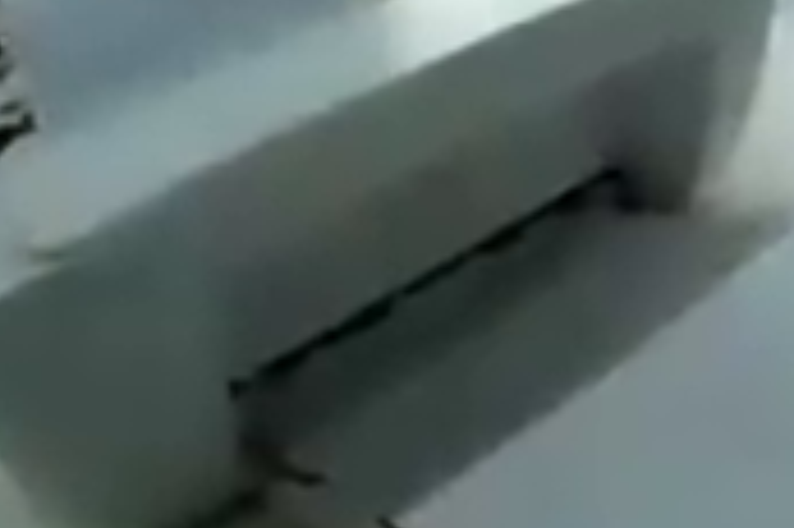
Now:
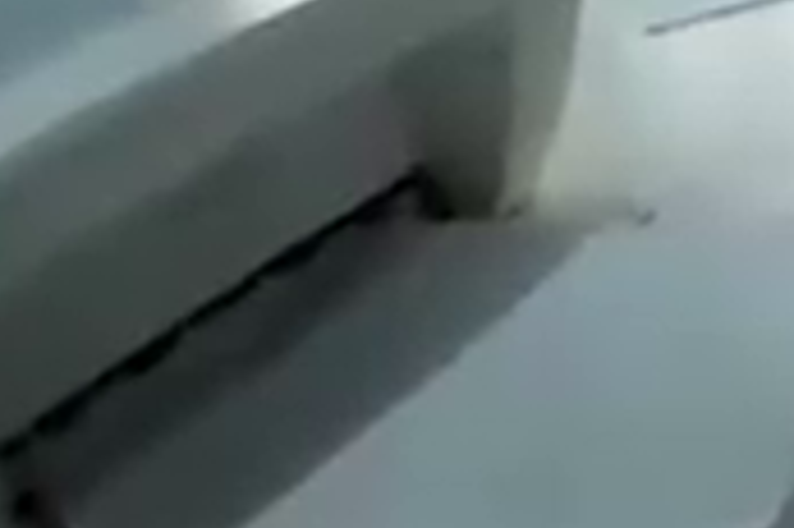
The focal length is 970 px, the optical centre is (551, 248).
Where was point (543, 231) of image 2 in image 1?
[728, 227]
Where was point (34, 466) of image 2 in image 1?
[259, 408]
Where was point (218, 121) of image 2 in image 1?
[469, 111]
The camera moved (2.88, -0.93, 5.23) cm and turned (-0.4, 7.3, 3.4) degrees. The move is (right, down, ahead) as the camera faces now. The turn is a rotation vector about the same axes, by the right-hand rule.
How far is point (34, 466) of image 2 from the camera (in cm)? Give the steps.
Match in image 1: (259, 408)
Lens distortion: too large to triangulate
Depth by eye ≈ 34.6 cm
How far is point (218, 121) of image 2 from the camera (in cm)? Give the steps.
Match in image 1: (469, 111)
Lens distortion: too large to triangulate
Depth by eye ≈ 30.0 cm
